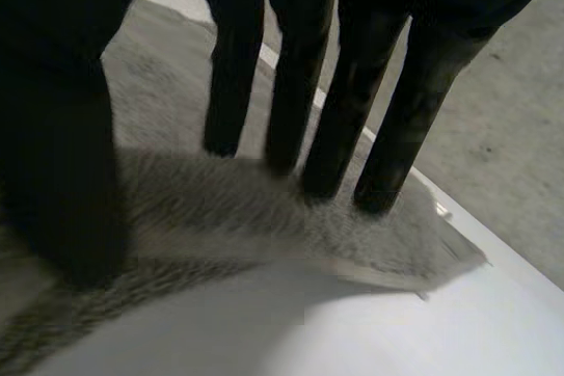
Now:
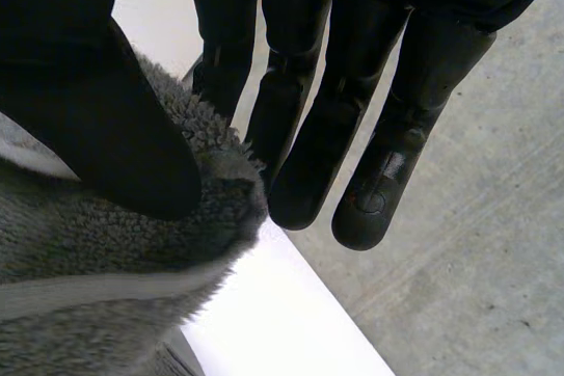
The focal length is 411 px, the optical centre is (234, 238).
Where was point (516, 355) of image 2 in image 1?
[489, 89]
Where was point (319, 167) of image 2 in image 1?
moved
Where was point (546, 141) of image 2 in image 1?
out of view
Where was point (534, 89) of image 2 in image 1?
out of view
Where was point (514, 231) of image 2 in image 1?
out of view
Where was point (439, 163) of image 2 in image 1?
out of view
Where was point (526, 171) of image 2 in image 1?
out of view
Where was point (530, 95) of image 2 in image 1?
out of view
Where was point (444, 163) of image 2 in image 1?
out of view
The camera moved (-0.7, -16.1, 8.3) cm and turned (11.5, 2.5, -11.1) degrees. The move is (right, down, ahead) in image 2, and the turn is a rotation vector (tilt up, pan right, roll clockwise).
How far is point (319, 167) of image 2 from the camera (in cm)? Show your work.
Match in image 1: it moved, so can't triangulate
Depth ≈ 12.6 cm
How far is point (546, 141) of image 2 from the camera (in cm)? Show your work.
Match in image 1: out of view, so can't triangulate
Depth ≈ 49.4 cm
